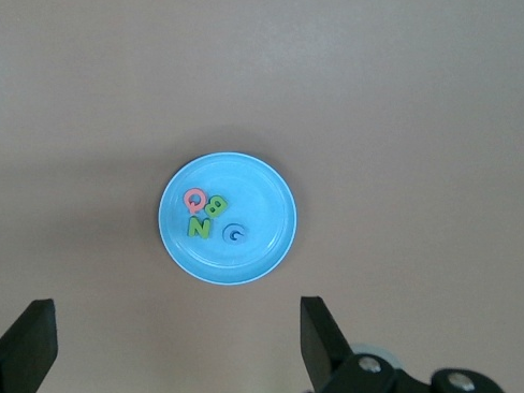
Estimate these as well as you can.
Quick check: width of the blue plate seen at (228,206)?
1) 0.9 inches
2) 1.8 inches
3) 7.8 inches
4) 3.7 inches
3) 7.8 inches
Find the depth of the blue plate seen at (228,206).
1) 24.1 inches
2) 12.5 inches
1) 24.1 inches
